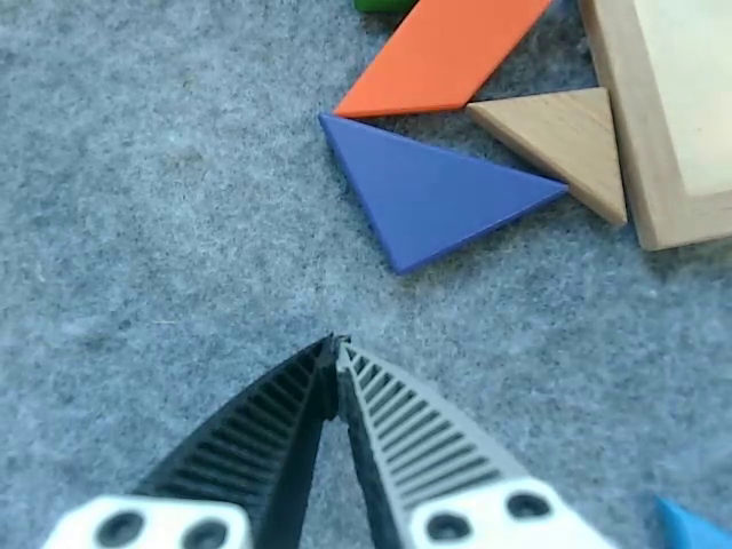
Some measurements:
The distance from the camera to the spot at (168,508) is 73 mm.
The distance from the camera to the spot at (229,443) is 91 mm.
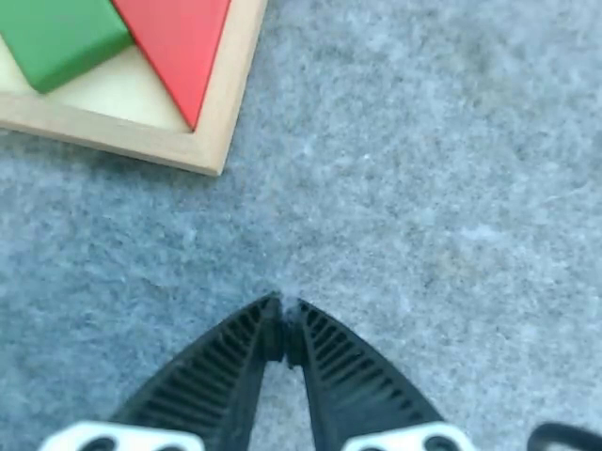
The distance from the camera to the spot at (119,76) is 141 mm.
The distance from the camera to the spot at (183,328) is 133 mm.
